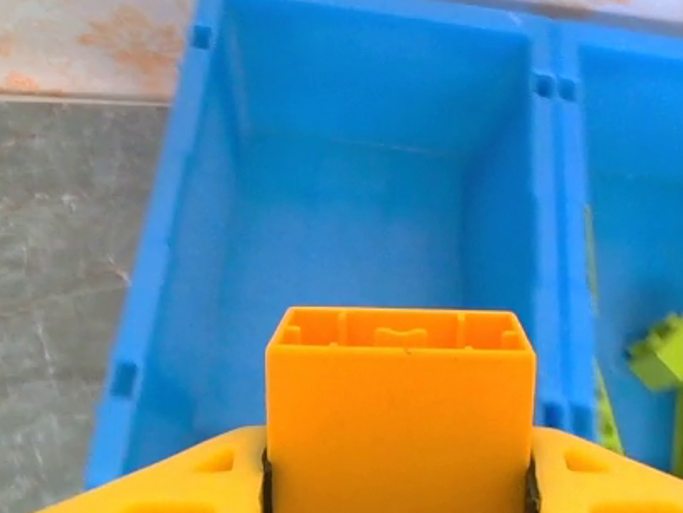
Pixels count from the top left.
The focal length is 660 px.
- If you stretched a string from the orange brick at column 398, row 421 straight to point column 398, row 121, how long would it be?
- About 28.4 cm.
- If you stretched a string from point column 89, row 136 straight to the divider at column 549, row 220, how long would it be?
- About 25.4 cm.
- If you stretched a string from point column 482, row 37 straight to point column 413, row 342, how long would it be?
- About 22.6 cm.
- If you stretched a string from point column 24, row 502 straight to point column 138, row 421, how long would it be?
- About 12.7 cm.
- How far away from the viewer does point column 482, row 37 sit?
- About 28.0 cm.
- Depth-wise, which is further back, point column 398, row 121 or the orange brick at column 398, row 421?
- Point column 398, row 121.
